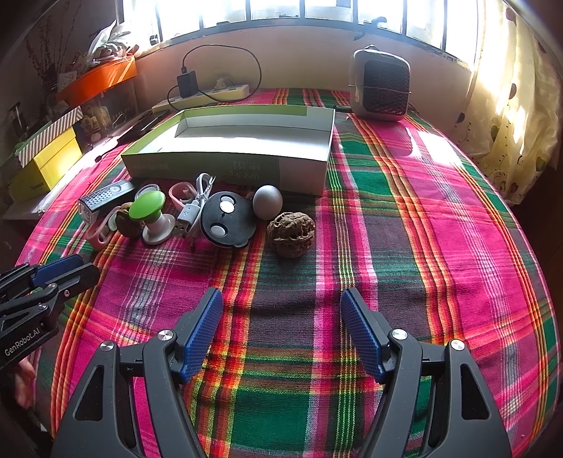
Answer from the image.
the black disc width (mm): 40
less depth (the black disc vs the small heater): black disc
the black disc at 227,220–the small heater at 380,76 distance (mm): 344
